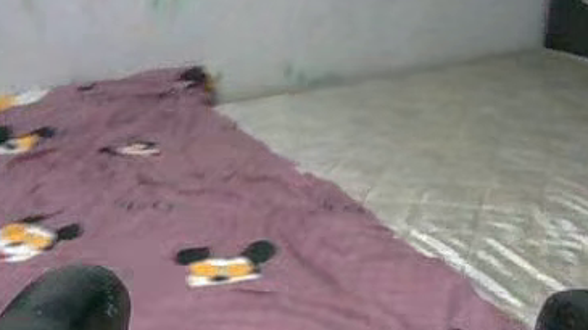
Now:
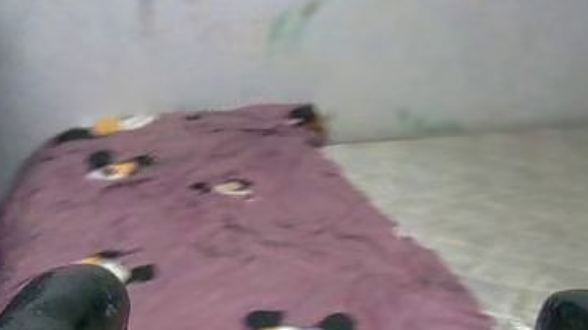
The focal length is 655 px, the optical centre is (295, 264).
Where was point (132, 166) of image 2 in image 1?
[34, 139]
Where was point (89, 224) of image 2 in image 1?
[4, 195]
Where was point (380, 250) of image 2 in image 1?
[286, 186]
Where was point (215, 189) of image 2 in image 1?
[122, 151]
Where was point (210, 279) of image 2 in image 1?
[135, 228]
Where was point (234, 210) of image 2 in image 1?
[144, 167]
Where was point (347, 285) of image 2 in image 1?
[262, 218]
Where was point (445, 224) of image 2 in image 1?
[339, 161]
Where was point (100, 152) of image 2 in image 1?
out of view
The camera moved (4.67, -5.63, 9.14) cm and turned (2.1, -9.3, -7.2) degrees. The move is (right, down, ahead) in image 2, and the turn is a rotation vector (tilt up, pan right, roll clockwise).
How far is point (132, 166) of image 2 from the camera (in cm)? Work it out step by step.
Same point in image 1: (34, 139)
Lens distortion: small
Without the rotation = (34, 139) rotated by (-2.1, 9.3, 7.2) degrees = (167, 145)
Disparity in x = 167 - 132 = 35 px
Pixels from centre = 167 - 295 = -128 px
Depth = (focal length × move right - pixels from centre × move ahead) / disparity = (655 × 4.67 - (-128) × 9.14) / 35 = (3058.85 - (-1169.92)) / 35 = 4228.77 / 35 = 120.8 cm
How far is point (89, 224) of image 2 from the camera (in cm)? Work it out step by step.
Same point in image 1: (4, 195)
Lens distortion: small
Without the rotation = (4, 195) rotated by (-2.1, 9.3, 7.2) degrees = (133, 195)
Disparity in x = 133 - 89 = 44 px
Pixels from centre = 133 - 295 = -162 px
Depth = (focal length × move right - pixels from centre × move ahead) / disparity = (655 × 4.67 - (-162) × 9.14) / 44 = (3058.85 - (-1480.68)) / 44 = 4539.53 / 44 = 103.2 cm
